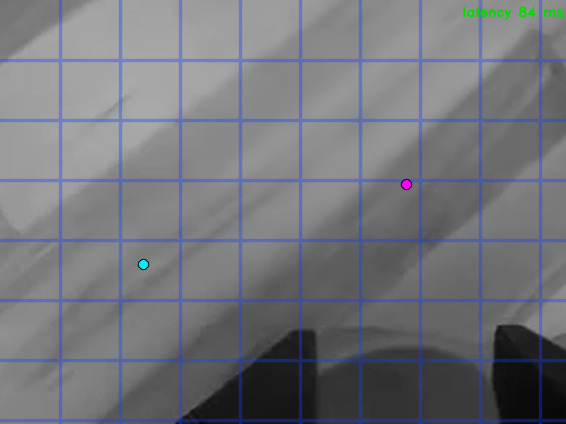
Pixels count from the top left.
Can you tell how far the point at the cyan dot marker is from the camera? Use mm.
219mm
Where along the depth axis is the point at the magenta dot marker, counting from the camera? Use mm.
233mm
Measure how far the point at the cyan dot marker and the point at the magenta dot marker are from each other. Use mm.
93mm
